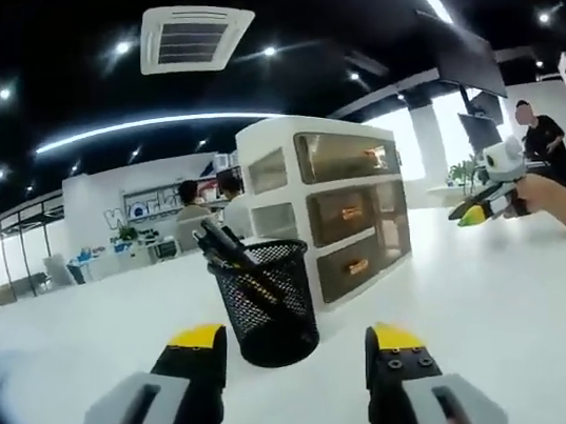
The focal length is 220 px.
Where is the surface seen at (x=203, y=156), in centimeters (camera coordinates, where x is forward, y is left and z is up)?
(481.3, 182.6, 129.0)

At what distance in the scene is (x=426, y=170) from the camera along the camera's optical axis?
11.763ft

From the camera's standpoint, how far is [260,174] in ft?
1.032

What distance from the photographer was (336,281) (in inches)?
9.76

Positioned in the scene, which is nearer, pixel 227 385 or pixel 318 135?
pixel 227 385

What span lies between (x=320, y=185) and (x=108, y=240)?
4.742m

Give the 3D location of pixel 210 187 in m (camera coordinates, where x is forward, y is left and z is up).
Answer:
(4.488, 1.523, 0.512)

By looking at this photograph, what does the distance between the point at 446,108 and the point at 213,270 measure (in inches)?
182.58

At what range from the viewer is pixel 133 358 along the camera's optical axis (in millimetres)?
177

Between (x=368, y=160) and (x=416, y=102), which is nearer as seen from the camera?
(x=368, y=160)

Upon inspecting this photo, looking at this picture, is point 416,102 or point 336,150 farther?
point 416,102

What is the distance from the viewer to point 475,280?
0.189 m

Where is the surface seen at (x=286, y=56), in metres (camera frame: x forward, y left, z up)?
(2.446, -0.007, 2.080)

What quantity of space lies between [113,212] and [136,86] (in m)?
2.694

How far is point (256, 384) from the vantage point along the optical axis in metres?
0.140

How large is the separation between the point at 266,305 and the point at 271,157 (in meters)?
0.184

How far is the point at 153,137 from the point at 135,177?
100.3 centimetres

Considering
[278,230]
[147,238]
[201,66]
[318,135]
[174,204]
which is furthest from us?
[174,204]

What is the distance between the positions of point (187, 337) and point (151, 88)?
3.152 metres

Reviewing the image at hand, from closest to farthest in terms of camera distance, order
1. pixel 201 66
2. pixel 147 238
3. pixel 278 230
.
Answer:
pixel 278 230 < pixel 201 66 < pixel 147 238

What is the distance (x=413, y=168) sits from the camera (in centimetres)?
379.6

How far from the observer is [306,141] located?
0.786 ft

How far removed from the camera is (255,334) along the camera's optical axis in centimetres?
16.8
